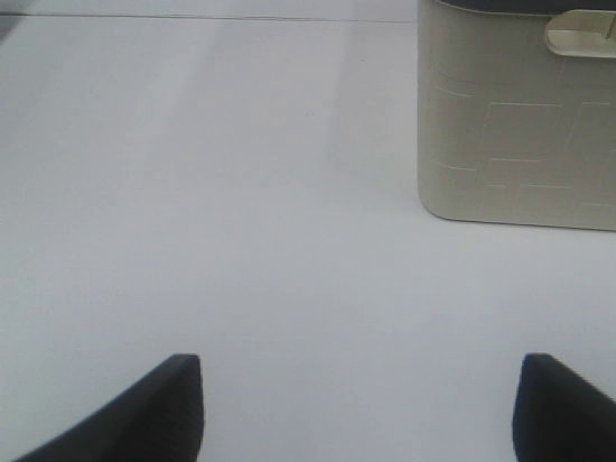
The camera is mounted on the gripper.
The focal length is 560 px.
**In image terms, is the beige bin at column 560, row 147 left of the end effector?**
no

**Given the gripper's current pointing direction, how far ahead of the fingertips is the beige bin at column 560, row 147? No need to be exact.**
Roughly 0.30 metres ahead of the tips.

